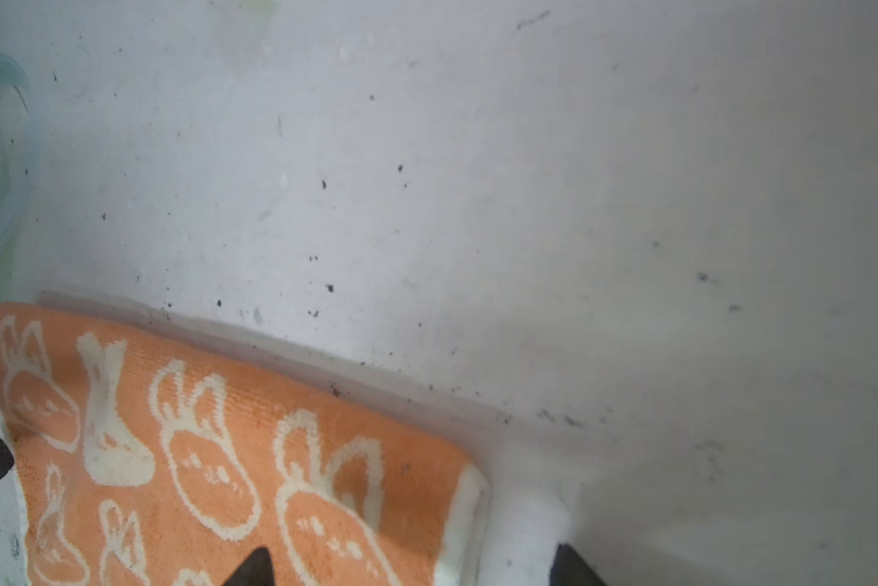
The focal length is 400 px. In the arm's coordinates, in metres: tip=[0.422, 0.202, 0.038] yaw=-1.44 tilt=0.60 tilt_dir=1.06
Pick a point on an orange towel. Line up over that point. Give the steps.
Orange towel: at (185, 459)
Going straight down, the gripper lands at: (433, 537)
Error right in the picture ≈ -0.103 m
Error up in the picture ≈ 0.001 m
Picture right, in the arm's axes = (cos(yaw), sin(yaw)) = (cos(-1.44), sin(-1.44)) = (0.130, -0.991)
Picture up, in the arm's axes = (-sin(yaw), cos(yaw)) = (0.991, 0.130)
Move = error right * picture right + error up * picture up = -0.103 * (0.130, -0.991) + 0.001 * (0.991, 0.130) = (-0.012, 0.102) m
Goal = tip + move = (0.422, 0.202) + (-0.012, 0.102) = (0.410, 0.304) m
Length of the move = sqrt((-0.012)^2 + 0.102^2) = 0.103 m
Lined up already (within 0.02 m)? 0.103 >= 0.02, so no
